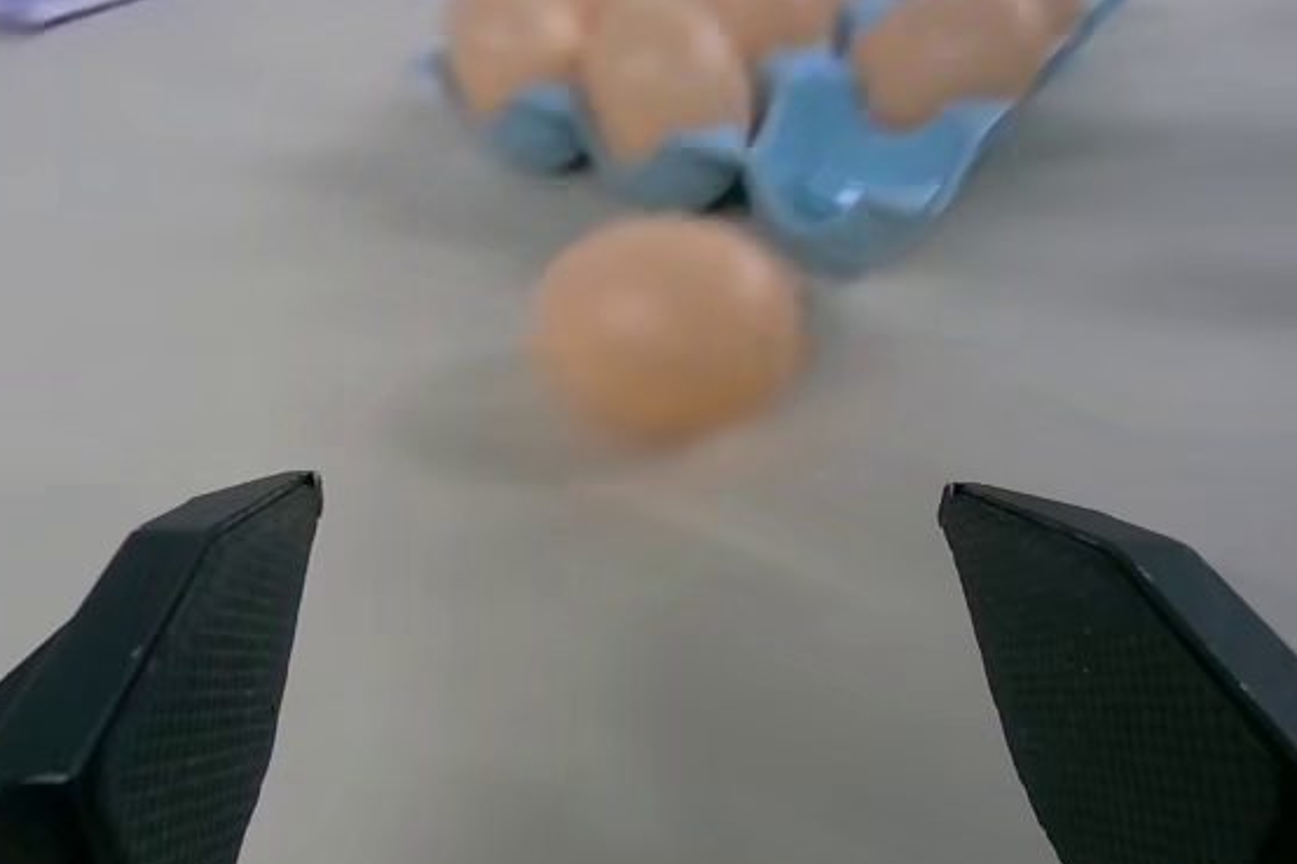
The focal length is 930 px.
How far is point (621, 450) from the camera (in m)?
0.178
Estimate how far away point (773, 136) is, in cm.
21.9
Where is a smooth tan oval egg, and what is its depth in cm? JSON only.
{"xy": [513, 36], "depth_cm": 25.3}
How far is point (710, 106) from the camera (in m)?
0.225
